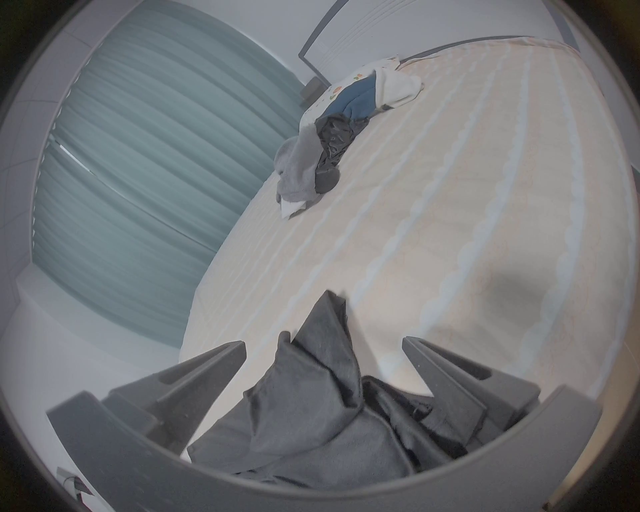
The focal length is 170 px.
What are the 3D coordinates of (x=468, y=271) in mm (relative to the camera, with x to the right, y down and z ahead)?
(120, 12, 112)

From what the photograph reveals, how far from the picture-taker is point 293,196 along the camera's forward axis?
344mm

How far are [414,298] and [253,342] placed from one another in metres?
0.27

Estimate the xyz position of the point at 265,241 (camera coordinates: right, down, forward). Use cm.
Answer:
(-15.2, -4.1, 47.4)

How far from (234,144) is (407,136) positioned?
1439 mm

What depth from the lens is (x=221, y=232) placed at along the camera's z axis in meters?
1.45

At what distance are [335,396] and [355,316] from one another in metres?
0.08

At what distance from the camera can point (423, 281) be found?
0.14 meters

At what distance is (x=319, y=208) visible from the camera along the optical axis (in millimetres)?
335

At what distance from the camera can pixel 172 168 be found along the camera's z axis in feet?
3.41

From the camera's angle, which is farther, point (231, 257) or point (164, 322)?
point (164, 322)

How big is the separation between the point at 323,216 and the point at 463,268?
0.24 metres

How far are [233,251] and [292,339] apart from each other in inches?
26.34

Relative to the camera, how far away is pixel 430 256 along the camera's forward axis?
143 millimetres

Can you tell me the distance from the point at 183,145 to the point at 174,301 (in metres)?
1.55

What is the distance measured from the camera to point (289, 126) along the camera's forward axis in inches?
49.88

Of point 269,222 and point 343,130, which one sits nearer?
point 343,130

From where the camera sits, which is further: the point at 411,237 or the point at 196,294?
the point at 196,294

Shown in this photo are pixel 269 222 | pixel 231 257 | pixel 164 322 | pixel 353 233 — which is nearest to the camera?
pixel 353 233

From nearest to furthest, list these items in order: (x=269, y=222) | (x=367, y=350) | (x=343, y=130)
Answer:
(x=367, y=350) < (x=343, y=130) < (x=269, y=222)

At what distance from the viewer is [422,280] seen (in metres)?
0.14

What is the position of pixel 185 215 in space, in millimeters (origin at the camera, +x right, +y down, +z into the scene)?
(-1159, -358, 1249)

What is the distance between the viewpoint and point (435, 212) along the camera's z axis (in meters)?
0.16
